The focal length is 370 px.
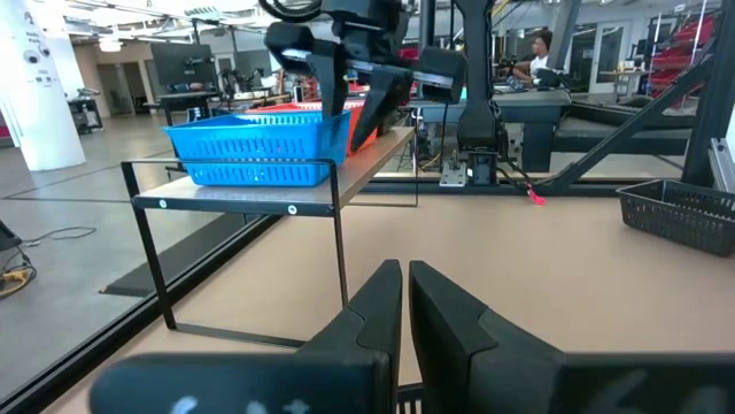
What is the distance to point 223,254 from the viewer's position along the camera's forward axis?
53.9 cm

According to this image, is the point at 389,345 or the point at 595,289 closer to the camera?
the point at 389,345

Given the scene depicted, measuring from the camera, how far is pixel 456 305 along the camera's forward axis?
0.074 metres

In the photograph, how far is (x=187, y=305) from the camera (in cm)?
45.1

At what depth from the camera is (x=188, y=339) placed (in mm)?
387

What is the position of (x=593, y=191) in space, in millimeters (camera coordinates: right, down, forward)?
(428, -37, 710)

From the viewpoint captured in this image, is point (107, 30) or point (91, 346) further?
point (107, 30)

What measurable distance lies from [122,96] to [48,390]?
4292mm

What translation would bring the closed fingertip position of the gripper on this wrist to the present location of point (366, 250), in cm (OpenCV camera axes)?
(-1.6, 4.2, 46.4)

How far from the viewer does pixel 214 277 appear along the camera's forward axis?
50.8 cm

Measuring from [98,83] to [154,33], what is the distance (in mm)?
805

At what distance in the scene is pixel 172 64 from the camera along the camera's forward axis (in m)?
3.244

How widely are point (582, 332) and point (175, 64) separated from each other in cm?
374.3

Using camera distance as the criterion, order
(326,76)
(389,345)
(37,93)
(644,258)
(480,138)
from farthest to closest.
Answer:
1. (37,93)
2. (480,138)
3. (644,258)
4. (326,76)
5. (389,345)

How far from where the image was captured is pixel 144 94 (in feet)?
12.298

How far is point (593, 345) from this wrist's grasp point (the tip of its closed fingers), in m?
0.343

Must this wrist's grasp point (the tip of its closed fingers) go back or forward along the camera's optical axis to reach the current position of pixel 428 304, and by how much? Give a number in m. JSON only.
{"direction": "back", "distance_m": 0.031}

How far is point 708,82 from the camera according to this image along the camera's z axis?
22.93 inches

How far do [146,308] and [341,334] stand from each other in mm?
439

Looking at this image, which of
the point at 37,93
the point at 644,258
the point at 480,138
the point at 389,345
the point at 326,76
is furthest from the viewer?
the point at 37,93

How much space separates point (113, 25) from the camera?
3437mm

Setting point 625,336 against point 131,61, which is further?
point 131,61

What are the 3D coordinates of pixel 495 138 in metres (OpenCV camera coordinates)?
(0.239, -0.138, 0.711)

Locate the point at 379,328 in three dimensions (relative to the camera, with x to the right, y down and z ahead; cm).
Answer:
(0.2, 2.0, 6.4)

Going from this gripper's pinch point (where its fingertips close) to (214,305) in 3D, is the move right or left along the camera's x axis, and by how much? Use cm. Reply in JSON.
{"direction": "left", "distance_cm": 20.0}

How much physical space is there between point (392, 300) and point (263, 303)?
1.328ft

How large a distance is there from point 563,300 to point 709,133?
1.420 ft
